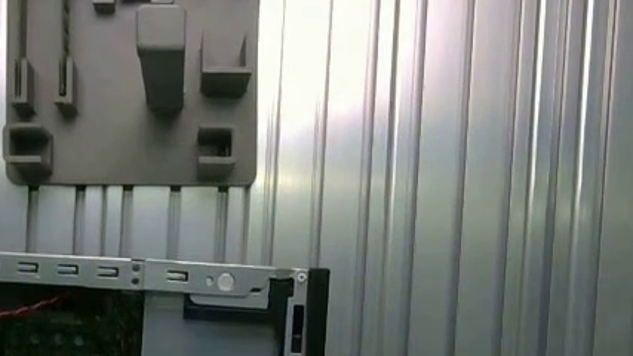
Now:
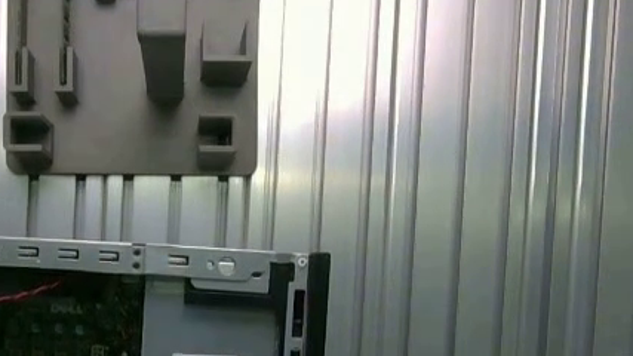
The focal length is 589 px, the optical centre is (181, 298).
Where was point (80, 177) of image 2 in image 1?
[80, 187]
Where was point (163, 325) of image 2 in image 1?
[163, 338]
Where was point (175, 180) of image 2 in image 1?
[175, 190]
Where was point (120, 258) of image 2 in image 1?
[120, 274]
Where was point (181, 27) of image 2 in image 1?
[180, 41]
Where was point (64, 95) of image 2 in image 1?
[64, 106]
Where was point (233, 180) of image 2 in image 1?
[233, 190]
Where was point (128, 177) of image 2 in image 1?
[127, 187]
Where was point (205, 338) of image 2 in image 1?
[204, 352]
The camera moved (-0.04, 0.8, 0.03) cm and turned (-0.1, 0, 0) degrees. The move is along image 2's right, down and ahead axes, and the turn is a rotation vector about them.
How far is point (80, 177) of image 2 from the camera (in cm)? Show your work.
Same point in image 1: (80, 187)
Lens distortion: small
Corrected for the turn = (80, 187) rotated by (0.1, 0, 0) degrees = (80, 186)
Parallax in y = 186 − 177 = 9 px, too small to triangulate
Depth ≈ 49.2 cm
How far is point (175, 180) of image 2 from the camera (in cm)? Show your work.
Same point in image 1: (175, 190)
Lens distortion: small
Corrected for the turn = (175, 190) rotated by (0.1, 0, 0) degrees = (175, 189)
Parallax in y = 189 − 180 = 9 px, too small to triangulate
Depth ≈ 49.1 cm
